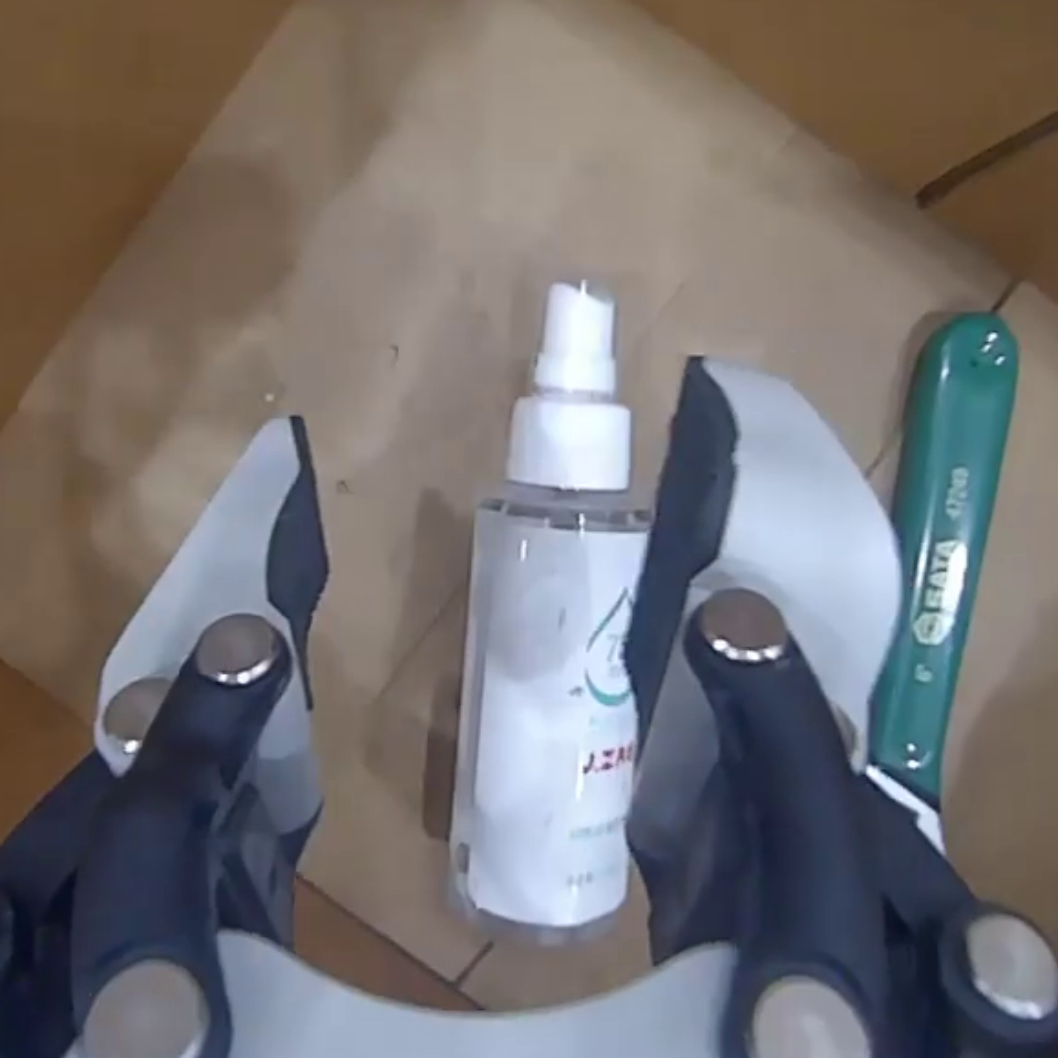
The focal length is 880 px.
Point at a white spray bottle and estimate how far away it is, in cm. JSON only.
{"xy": [558, 532], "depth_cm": 17.5}
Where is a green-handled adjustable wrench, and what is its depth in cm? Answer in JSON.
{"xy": [963, 386], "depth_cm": 19.5}
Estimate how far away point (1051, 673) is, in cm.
20.6
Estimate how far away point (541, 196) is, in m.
0.209
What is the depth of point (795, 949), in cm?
6.1
